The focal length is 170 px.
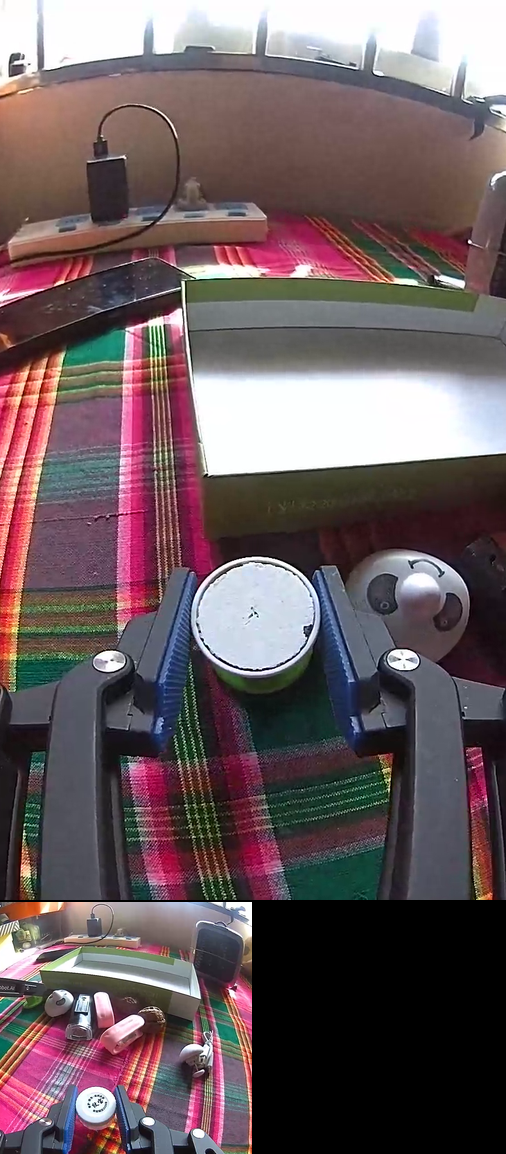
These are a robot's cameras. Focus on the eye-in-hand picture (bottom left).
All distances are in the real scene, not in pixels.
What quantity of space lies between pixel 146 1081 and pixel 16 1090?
0.388ft

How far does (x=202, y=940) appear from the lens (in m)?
0.29

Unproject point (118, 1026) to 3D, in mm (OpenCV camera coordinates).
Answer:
(-7, -1, 161)

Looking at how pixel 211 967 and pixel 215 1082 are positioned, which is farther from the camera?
pixel 211 967

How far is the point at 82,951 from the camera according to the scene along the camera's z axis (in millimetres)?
343

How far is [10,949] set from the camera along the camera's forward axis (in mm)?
446

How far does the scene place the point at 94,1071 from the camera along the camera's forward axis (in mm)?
147

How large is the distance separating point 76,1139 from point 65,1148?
5.3 centimetres

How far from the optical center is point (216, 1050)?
181 millimetres

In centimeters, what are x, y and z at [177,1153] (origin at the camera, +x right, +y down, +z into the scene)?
(2.8, 5.8, 6.2)

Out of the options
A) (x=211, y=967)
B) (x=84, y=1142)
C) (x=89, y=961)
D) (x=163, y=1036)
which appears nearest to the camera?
(x=84, y=1142)

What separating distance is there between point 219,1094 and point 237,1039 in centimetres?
10.7

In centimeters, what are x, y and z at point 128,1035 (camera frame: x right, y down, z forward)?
(0.2, 0.7, 15.7)

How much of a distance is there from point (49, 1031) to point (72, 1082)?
77 millimetres

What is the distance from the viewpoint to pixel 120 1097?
0.10 m

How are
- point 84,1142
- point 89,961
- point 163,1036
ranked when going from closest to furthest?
point 84,1142
point 163,1036
point 89,961

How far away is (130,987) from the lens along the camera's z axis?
0.21 meters

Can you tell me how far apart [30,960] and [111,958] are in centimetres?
23.6

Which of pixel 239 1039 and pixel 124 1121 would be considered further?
pixel 239 1039

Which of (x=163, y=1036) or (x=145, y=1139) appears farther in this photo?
(x=163, y=1036)

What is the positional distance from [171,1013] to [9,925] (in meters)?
0.54

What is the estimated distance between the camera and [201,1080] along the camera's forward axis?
14.9 cm

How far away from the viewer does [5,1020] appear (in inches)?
7.59
